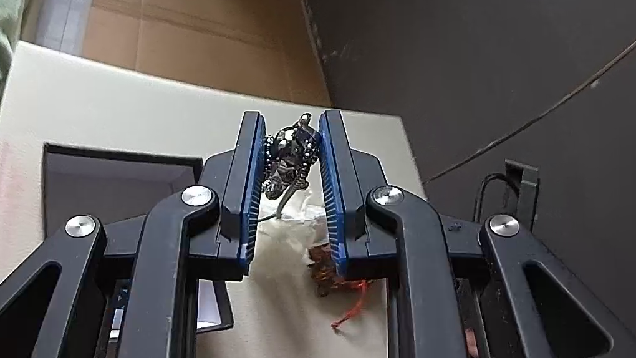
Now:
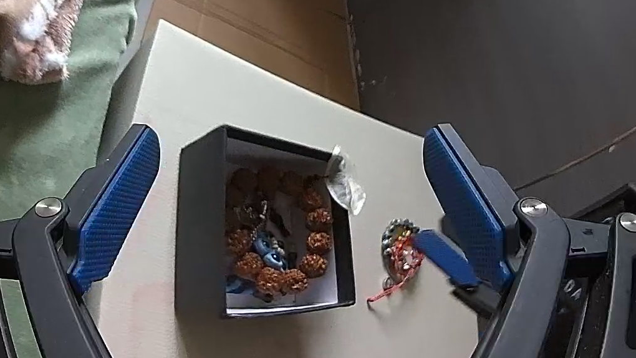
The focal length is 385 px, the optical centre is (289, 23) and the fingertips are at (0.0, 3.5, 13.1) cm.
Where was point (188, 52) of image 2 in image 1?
[57, 72]
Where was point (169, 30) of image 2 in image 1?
[35, 53]
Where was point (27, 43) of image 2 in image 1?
out of view
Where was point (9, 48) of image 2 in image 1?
out of view
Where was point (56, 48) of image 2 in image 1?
out of view
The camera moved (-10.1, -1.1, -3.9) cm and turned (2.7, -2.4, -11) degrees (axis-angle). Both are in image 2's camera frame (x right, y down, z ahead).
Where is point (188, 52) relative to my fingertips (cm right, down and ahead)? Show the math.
In image 1: (57, 72)
Lens distortion: too large to triangulate
Depth by eye ≈ 30.3 cm
Right of the camera ≈ -8.1 cm
Down from the camera ≈ 2.3 cm
Offset = (right, down, depth) - fingertips = (-8.1, 2.3, 30.3) - (0.0, 3.5, 13.1) = (-8.1, -1.2, 17.2) cm
Between the fingers? no
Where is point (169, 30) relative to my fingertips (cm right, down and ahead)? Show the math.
In image 1: (35, 53)
Lens distortion: too large to triangulate
Depth by eye ≈ 29.9 cm
Right of the camera ≈ -9.6 cm
Down from the camera ≈ 0.5 cm
Offset = (right, down, depth) - fingertips = (-9.6, 0.5, 29.9) - (0.0, 3.5, 13.1) = (-9.6, -3.0, 16.8) cm
Between the fingers? no
